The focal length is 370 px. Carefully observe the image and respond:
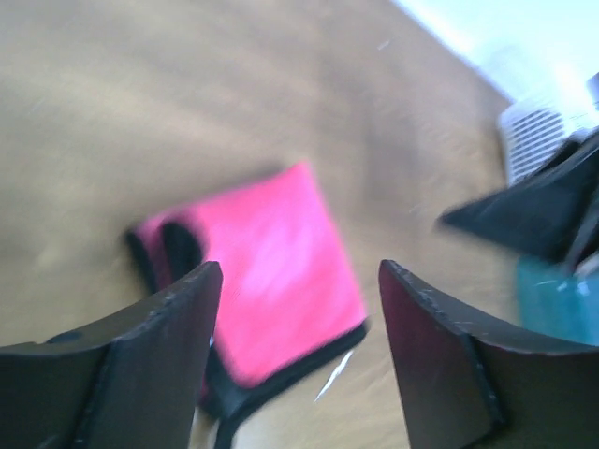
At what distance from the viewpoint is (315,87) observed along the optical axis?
1.171ft

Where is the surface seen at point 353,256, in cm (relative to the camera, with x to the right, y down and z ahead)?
(4.7, 2.7, 33.7)

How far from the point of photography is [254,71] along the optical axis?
312mm

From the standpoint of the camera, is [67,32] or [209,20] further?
[209,20]

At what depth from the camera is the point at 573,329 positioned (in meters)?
0.463

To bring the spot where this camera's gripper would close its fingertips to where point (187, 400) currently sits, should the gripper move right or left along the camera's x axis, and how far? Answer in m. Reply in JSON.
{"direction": "left", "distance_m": 0.032}

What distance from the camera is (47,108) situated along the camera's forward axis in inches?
8.21

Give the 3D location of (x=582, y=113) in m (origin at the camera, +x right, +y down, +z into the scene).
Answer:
(0.500, -0.203, 0.647)

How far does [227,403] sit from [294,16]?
0.350 metres

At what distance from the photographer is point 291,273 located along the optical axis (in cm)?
27.3

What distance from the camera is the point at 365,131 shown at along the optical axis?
15.36 inches

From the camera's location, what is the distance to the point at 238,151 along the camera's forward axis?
0.930ft

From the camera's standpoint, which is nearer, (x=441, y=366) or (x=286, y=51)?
(x=441, y=366)

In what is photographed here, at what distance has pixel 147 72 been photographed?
25.2 centimetres

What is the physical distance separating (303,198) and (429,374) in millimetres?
211

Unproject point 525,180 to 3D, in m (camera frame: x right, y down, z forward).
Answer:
(0.154, -0.033, 0.250)

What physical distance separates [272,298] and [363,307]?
0.353ft

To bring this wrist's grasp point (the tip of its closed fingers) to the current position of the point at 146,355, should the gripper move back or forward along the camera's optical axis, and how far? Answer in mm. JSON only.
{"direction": "back", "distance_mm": 70}

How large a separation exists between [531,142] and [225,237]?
0.537m

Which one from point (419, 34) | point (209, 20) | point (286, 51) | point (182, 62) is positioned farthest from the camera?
point (419, 34)

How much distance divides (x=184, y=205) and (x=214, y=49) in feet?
0.448

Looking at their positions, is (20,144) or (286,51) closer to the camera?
(20,144)

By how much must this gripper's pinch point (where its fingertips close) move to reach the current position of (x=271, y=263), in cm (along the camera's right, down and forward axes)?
(-2.0, 0.8, 11.1)

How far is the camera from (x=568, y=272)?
234 millimetres

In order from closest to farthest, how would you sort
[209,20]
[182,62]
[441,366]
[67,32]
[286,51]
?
[441,366]
[67,32]
[182,62]
[209,20]
[286,51]

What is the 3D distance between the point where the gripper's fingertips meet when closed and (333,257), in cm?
15.2

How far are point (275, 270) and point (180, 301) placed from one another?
0.162m
